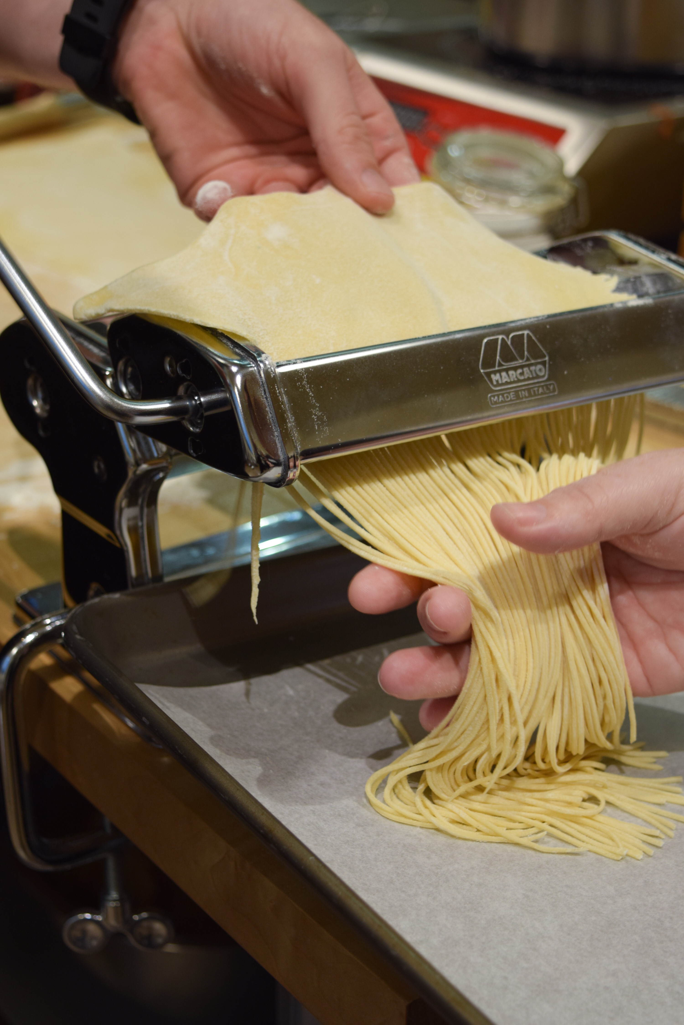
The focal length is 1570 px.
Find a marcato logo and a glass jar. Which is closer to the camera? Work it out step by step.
Marcato logo: pixel (513, 360), depth ≈ 48.8 cm
Glass jar: pixel (511, 185), depth ≈ 86.3 cm
Comparison: 48.8 < 86.3
Answer: marcato logo
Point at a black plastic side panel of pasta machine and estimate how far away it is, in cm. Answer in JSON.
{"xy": [166, 380], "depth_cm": 46.9}
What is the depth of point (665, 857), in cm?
45.1
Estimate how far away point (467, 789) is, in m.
0.467
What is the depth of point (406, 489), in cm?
49.4
